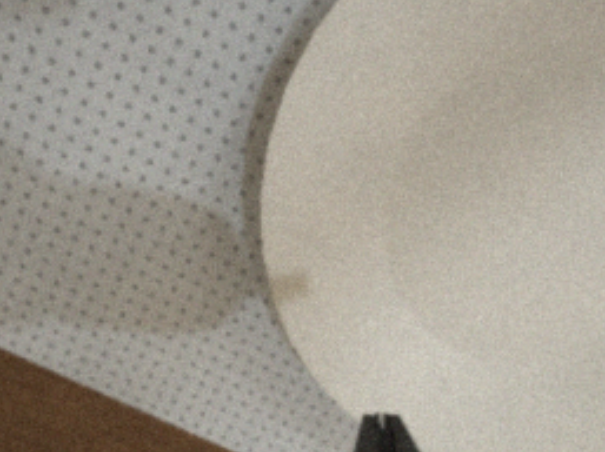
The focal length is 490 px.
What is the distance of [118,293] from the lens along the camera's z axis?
24.9 cm

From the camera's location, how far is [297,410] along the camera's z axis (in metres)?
0.256

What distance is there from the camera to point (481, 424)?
236 mm

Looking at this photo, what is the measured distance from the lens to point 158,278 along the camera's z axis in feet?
0.808

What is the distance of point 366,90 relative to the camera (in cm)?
21.3

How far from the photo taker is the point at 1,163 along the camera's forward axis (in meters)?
0.240

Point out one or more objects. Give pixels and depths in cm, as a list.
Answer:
- plate [561,163]: 22.2 cm
